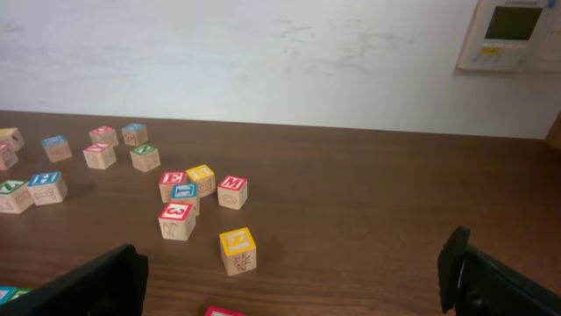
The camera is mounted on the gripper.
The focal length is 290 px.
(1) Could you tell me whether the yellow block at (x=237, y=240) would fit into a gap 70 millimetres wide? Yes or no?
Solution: yes
